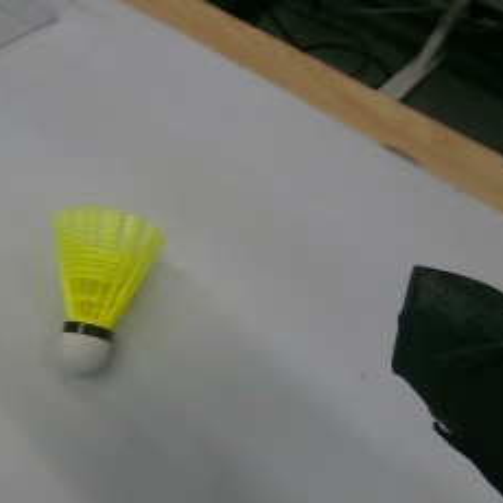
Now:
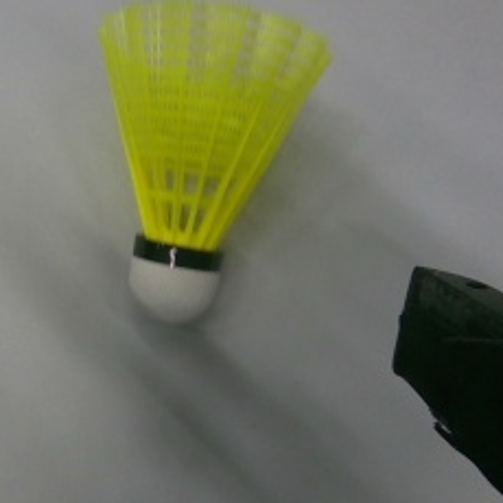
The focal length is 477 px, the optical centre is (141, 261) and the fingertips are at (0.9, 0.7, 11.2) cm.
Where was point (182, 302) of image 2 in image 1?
[89, 355]
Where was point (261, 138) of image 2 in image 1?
[130, 270]
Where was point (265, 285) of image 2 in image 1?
[140, 358]
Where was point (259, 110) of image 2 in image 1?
[128, 256]
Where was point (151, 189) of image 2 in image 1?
[74, 294]
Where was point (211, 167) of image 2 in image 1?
[105, 281]
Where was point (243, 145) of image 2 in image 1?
[121, 272]
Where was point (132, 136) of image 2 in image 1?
[65, 268]
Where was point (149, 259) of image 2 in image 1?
[70, 331]
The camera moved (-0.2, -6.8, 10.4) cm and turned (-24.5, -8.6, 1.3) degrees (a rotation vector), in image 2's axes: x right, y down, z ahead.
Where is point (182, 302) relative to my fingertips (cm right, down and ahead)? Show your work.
In image 1: (89, 355)
Lens distortion: small
Corrected for the turn = (89, 355) rotated by (24.5, 8.6, -1.3) degrees = (162, 148)
Parallax in y = 148 − 302 = -154 px
Pixels from centre = 148 − 261 = -113 px
Depth = (focal length × move down − pixels from centre × move ahead) ÷ parallax = (477 × (-6.8) − (-113) × 10.4) ÷ (-154) = (-3243.6 − (-1175.2)) ÷ (-154) = -2068.4 ÷ (-154) = 13.4 cm
Right of the camera = (x − centre x) × depth ÷ focal length = (182 − 141) × 13.4 ÷ 477 = 1.2 cm
Down from the camera = (y − centre y) × depth ÷ focal length = (302 − 261) × 13.4 ÷ 477 = 1.2 cm
Offset = (right, down, depth) − fingertips = (1.2, 1.2, 13.4) − (0.9, 0.7, 11.2) = (0.3, 0.5, 2.2) cm
If I closed now, would that point be between the fingertips? no
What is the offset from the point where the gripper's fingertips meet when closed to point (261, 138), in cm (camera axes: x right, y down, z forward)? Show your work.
In image 1: (130, 270)
Lens distortion: small
Corrected for the turn = (130, 270) rotated by (24.5, 8.6, -1.3) degrees = (203, 53)
Parallax in y = 53 − 138 = -85 px
Pixels from centre = 53 − 261 = -208 px
Depth = (focal length × move down − pixels from centre × move ahead) ÷ parallax = (477 × (-6.8) − (-208) × 10.4) ÷ (-85) = (-3243.6 − (-2163.2)) ÷ (-85) = -1080.4 ÷ (-85) = 12.7 cm
Right of the camera = (x − centre x) × depth ÷ focal length = (261 − 141) × 12.7 ÷ 477 = 3.2 cm
Down from the camera = (y − centre y) × depth ÷ focal length = (138 − 261) × 12.7 ÷ 477 = -3.3 cm
Offset = (right, down, depth) − fingertips = (3.2, -3.3, 12.7) − (0.9, 0.7, 11.2) = (2.3, -4.0, 1.5) cm
If I closed now, would that point be between the fingertips? no
